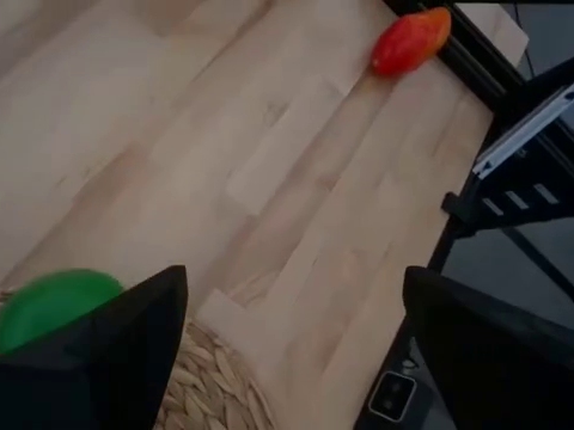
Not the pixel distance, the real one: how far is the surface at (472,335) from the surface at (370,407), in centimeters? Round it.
35 cm
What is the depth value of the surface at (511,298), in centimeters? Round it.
178 cm
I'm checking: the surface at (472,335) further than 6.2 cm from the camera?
Yes
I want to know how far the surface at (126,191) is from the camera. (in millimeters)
335 mm
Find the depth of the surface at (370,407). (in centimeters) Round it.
38 cm
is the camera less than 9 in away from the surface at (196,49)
No
